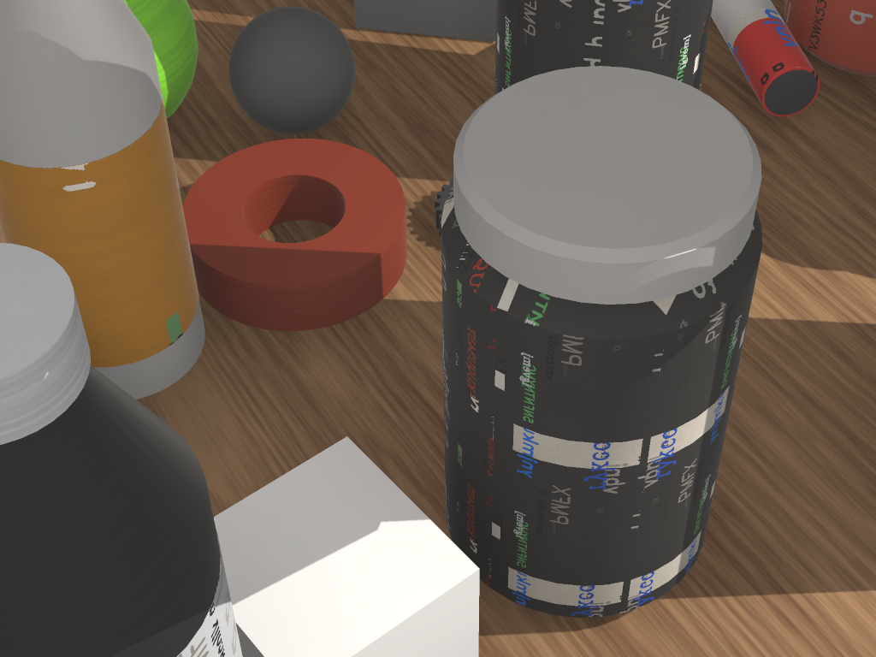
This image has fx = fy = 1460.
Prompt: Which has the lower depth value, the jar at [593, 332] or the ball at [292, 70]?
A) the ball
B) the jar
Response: B

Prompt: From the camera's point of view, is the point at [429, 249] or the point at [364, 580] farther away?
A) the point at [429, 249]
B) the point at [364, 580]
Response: A

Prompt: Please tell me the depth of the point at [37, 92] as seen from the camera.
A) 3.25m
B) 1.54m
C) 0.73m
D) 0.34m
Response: D

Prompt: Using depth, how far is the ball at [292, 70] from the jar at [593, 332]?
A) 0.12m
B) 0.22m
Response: B

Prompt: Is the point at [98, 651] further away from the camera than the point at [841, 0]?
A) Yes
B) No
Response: B

